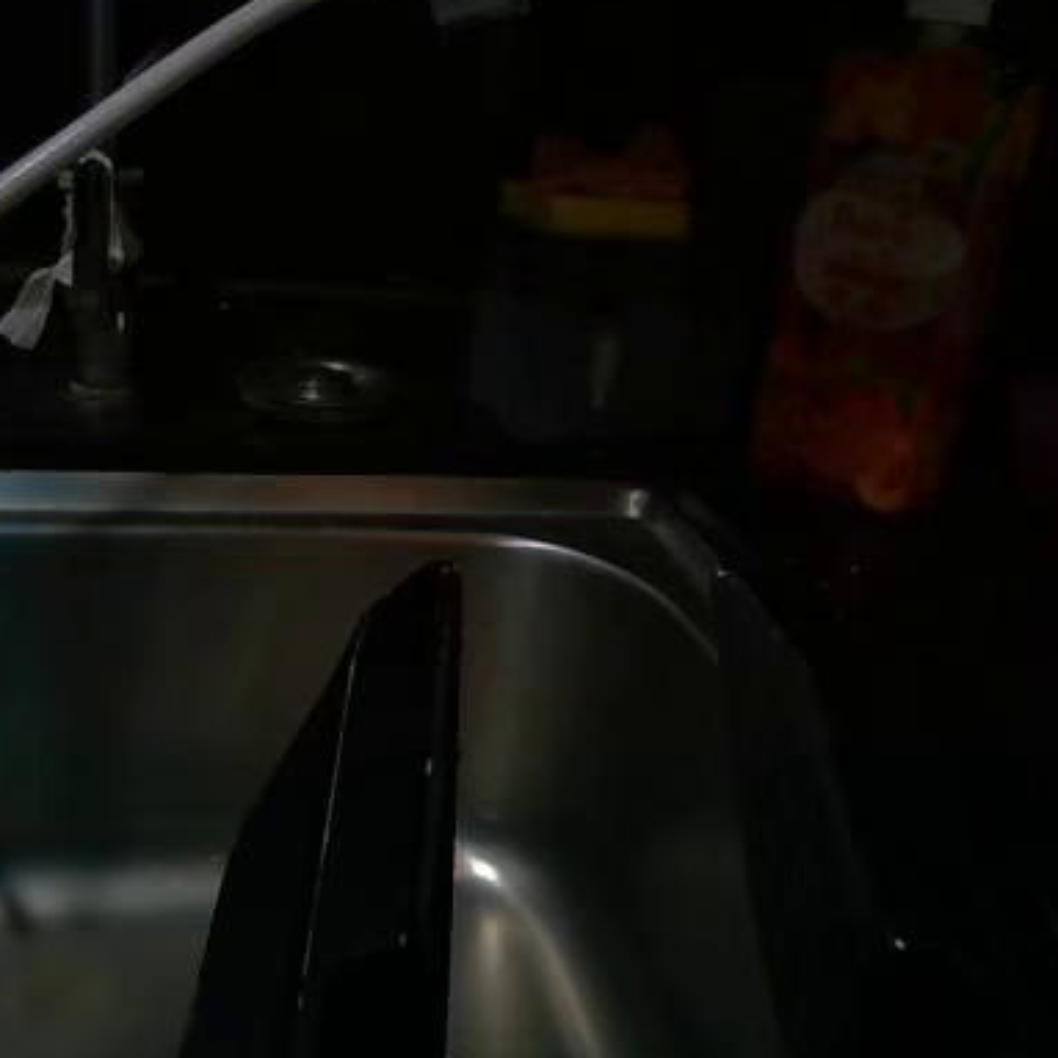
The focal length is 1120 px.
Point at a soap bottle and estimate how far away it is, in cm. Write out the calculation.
Pixel: (929, 125)
Edge pixels: (813, 163), (1012, 208)
Size in the image = sqrt((1012 - 813)**2 + (208 - 163)**2) = 204 px
Physical size ~ 8.5 cm
Distance = focal length * physical size / size in the image = 1120 * 8.5 / 204 = 46.7 cm
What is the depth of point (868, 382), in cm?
49.3
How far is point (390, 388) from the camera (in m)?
0.573
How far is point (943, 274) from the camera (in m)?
0.468
